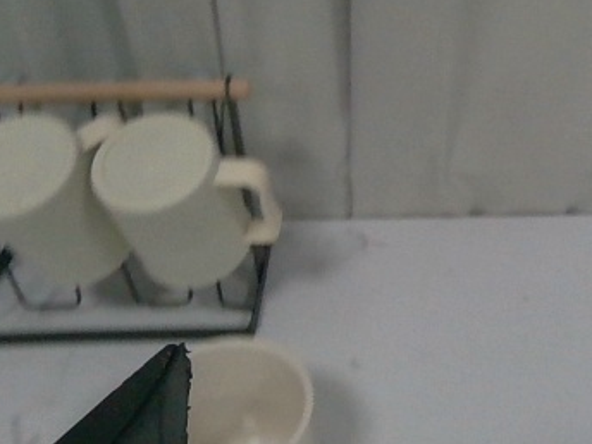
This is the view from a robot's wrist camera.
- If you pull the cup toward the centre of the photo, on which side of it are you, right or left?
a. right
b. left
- a
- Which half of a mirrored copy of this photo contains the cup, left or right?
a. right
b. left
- a
